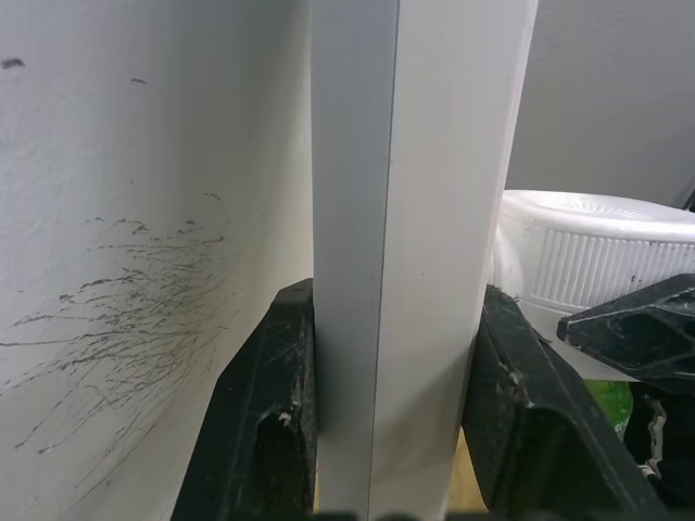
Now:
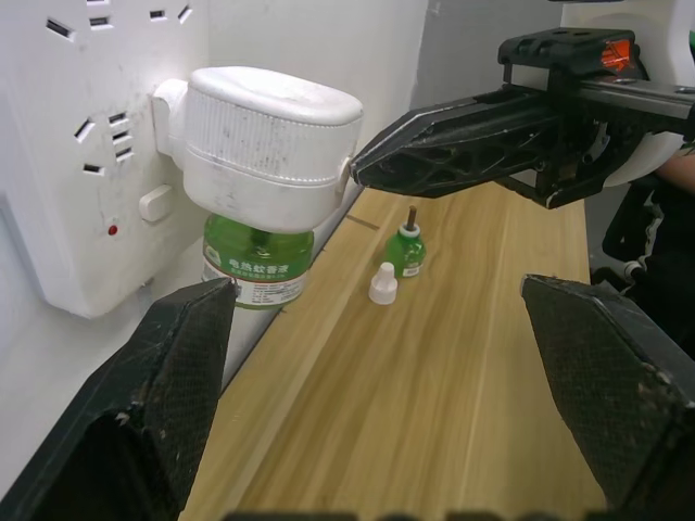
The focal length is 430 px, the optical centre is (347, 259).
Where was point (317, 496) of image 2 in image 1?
out of view
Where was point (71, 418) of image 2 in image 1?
on the gripper
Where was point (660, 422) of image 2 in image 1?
on the gripper
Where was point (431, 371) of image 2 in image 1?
out of view
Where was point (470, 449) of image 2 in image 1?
out of view
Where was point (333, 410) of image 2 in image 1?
out of view
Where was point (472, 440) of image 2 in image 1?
out of view
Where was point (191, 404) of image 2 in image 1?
on the gripper
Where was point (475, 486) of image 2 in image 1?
out of view
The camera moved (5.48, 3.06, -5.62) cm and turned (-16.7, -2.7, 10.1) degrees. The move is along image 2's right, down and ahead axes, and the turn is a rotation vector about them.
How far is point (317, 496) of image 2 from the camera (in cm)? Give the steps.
Match in image 1: out of view, so can't triangulate
Depth ≈ 25.7 cm
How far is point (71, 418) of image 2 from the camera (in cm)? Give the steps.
Match in image 1: it moves with the camera, so can't triangulate
Depth ≈ 5.7 cm
